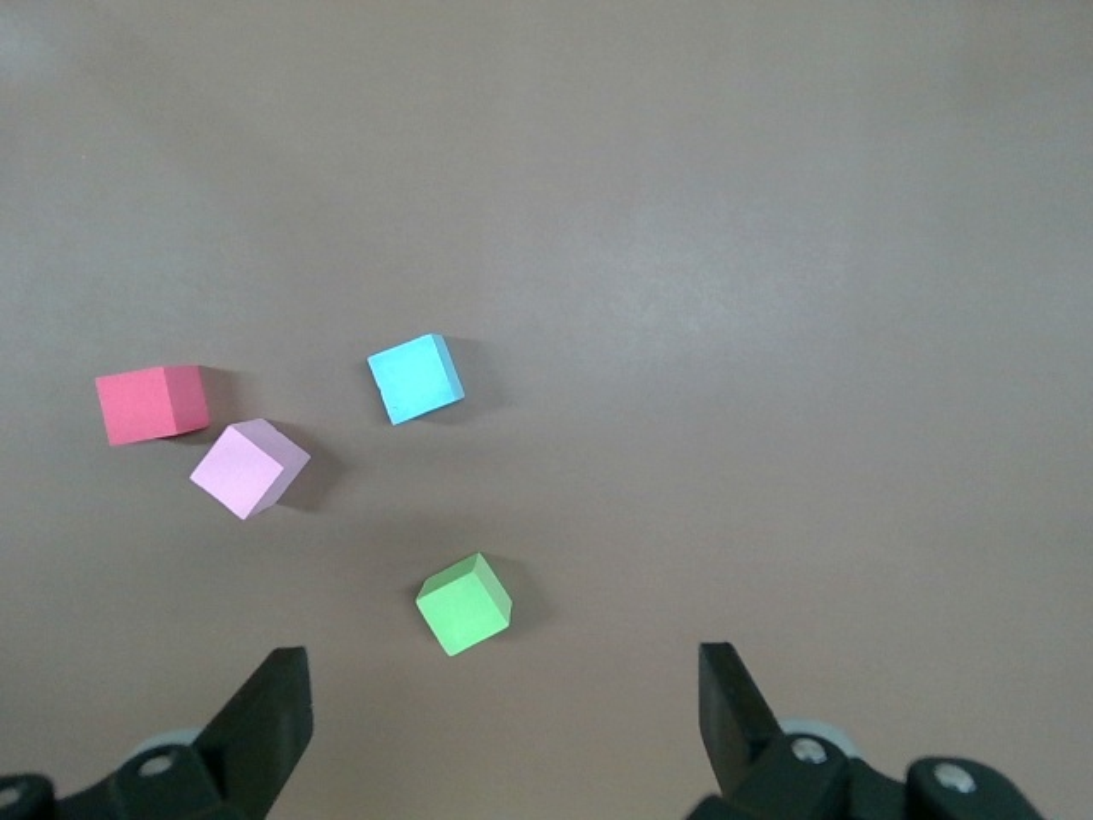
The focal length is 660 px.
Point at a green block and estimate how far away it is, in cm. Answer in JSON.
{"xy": [465, 605], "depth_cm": 57.3}
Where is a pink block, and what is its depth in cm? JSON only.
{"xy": [251, 462], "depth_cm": 55.8}
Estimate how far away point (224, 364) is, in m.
0.615
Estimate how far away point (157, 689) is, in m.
0.644
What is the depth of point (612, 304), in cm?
60.9
